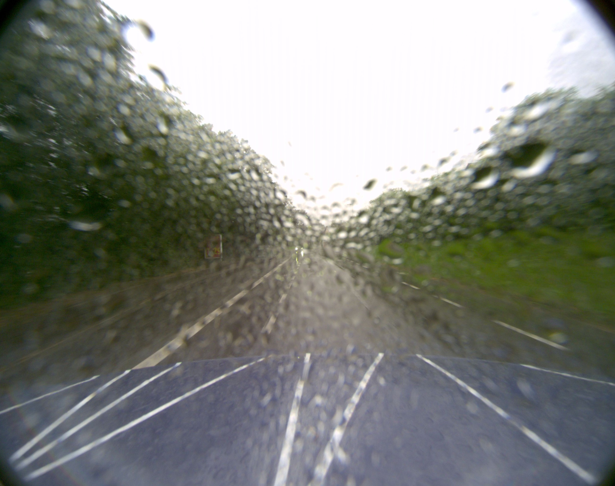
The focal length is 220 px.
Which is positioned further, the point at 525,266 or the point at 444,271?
the point at 444,271

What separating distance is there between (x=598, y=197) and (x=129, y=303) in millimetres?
13102

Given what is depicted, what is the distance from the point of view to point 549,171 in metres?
6.41

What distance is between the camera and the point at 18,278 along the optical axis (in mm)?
5383

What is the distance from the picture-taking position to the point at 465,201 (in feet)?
32.7

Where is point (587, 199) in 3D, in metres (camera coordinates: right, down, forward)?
(7.38, -1.22, 5.71)

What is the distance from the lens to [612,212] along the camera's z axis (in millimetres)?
5363

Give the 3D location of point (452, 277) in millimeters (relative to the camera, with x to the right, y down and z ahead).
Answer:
(4905, 1085, 7357)

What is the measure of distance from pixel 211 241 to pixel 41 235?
1083 centimetres

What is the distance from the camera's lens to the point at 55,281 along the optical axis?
19.9 feet

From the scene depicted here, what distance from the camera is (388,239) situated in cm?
1995

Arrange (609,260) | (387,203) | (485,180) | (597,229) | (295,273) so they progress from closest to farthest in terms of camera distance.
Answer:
(609,260), (597,229), (485,180), (295,273), (387,203)

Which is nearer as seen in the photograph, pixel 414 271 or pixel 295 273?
pixel 414 271

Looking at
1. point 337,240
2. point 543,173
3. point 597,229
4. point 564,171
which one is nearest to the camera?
point 597,229

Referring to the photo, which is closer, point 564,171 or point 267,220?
point 564,171

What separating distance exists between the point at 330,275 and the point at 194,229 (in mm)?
8938

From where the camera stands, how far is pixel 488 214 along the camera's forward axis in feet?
28.9

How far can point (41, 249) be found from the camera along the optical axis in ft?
19.5

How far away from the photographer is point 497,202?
8.25 meters

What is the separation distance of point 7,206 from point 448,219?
49.9 feet

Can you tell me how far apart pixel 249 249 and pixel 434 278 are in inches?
917

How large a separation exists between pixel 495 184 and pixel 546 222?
6.52 feet

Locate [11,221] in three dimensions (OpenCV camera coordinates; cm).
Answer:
(-677, -55, 492)
